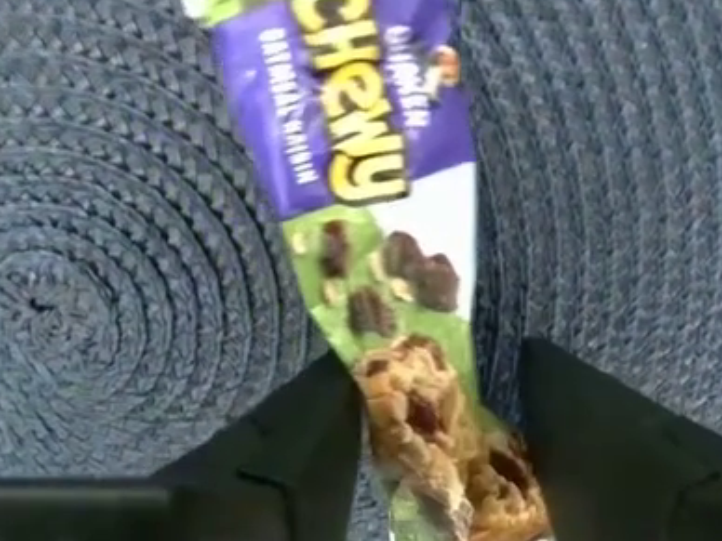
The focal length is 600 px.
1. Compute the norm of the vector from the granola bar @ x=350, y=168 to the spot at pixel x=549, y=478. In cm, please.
Close to 5.5 cm.
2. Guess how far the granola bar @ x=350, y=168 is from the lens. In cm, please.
It's about 8.6 cm away.
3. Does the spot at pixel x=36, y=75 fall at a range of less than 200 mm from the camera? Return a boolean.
true
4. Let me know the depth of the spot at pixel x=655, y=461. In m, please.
About 0.062 m.
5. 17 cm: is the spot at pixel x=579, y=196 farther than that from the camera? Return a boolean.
false
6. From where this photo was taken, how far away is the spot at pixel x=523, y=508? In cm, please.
Around 9.2 cm.
